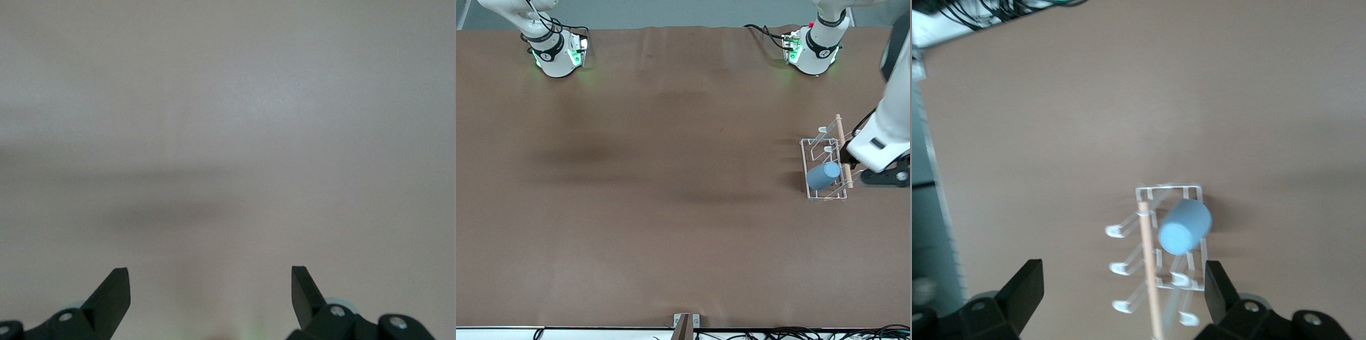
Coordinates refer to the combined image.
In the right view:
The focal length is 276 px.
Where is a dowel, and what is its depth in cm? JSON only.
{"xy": [1150, 284], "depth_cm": 43.1}
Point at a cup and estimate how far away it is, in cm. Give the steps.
Pixel: (1185, 226)
Endpoints: (1167, 213), (1200, 240)
Size in the image = √((1200 − 1167)² + (240 − 213)²) = 43 px
Physical size ≈ 6.6 cm
Depth = focal length × physical size / size in the image = 276 × 6.6 / 43 = 42.4 cm
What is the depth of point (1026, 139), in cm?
67.2
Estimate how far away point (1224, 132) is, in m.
0.524
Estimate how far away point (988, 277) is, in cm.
79.9
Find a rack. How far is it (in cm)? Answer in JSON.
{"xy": [1169, 190], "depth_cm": 57.9}
